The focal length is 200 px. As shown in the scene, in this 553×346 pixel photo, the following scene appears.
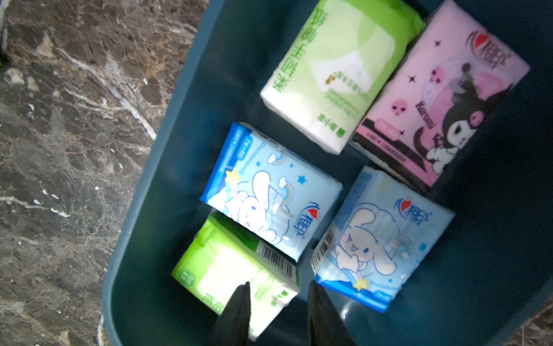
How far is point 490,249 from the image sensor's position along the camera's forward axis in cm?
9.8

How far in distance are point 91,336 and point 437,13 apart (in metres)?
0.350

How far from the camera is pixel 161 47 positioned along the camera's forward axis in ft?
0.466

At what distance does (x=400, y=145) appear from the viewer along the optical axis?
0.338ft

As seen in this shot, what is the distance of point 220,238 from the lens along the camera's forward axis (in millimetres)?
124

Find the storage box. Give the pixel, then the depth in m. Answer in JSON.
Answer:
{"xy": [204, 87], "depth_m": 0.085}

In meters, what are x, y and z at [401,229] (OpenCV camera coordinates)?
(0.071, 0.030, 0.112)

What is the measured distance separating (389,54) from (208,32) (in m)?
0.083

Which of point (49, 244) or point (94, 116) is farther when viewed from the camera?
point (49, 244)

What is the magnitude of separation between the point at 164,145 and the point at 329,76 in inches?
3.23

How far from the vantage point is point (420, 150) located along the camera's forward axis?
10.3cm

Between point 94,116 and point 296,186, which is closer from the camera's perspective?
point 296,186

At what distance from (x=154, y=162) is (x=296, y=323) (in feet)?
0.509

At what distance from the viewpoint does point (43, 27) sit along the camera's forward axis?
0.147 m

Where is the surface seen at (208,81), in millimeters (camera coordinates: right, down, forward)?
(-29, -36, 85)

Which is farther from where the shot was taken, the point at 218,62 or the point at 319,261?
the point at 319,261

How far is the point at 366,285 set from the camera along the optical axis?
0.119m

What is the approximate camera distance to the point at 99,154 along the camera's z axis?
159 mm
